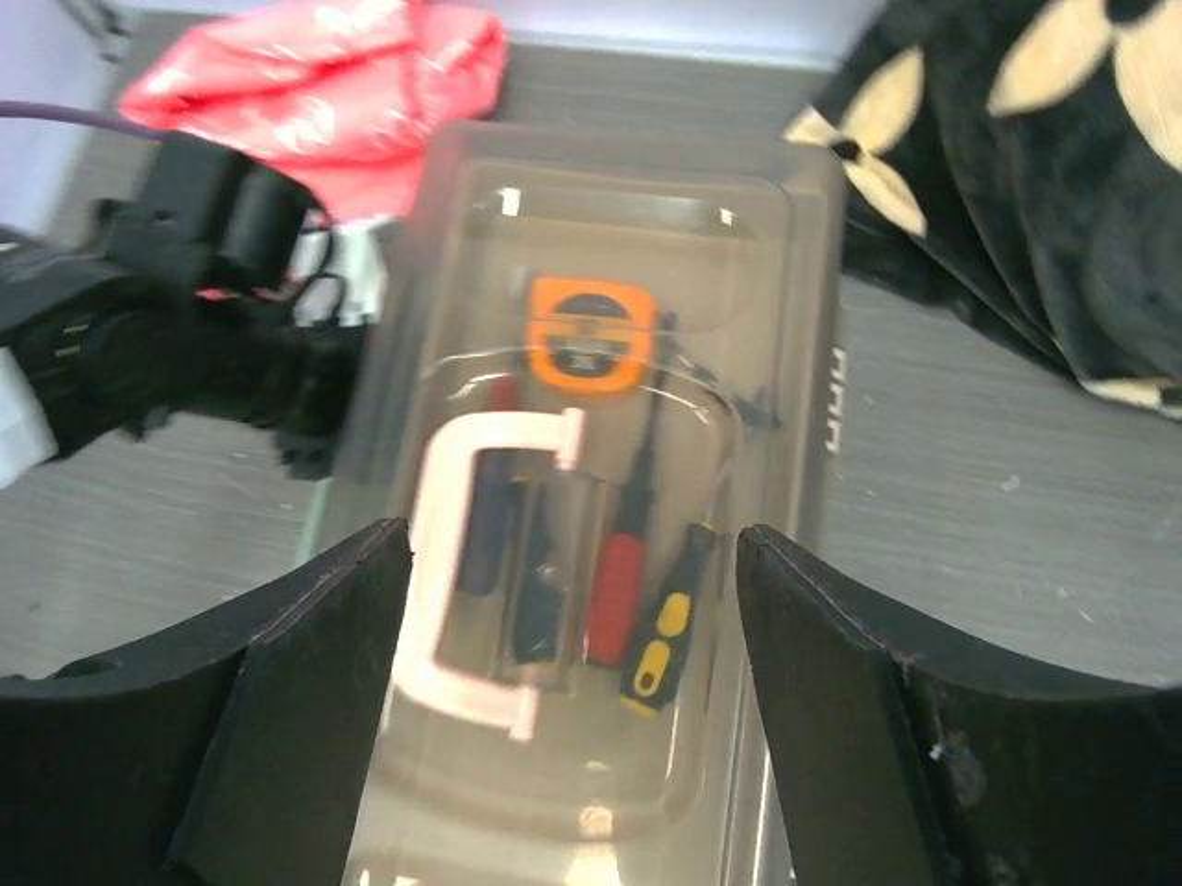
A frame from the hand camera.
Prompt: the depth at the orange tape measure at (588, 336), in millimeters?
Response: roughly 309 millimeters

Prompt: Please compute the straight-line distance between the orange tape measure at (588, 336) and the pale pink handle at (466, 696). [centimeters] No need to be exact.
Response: roughly 15 centimeters

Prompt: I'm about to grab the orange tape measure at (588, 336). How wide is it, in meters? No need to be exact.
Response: roughly 0.05 meters

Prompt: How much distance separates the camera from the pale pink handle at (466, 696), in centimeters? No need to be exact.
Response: roughly 26 centimeters

